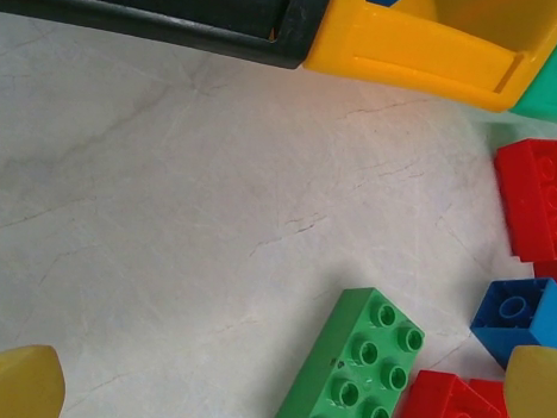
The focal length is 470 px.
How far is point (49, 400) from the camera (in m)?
0.09
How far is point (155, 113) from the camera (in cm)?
17.0
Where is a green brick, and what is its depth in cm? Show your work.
Location: (336, 413)
Edges: (308, 357), (395, 404)
Apparent size = sqrt((395 - 308)^2 + (404 - 357)^2) = 99 px
True size ≈ 3.6 cm
Distance = focal length * true size / apparent size = 470 * 3.6 / 99 = 17.1 cm
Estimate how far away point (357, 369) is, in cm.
16.6
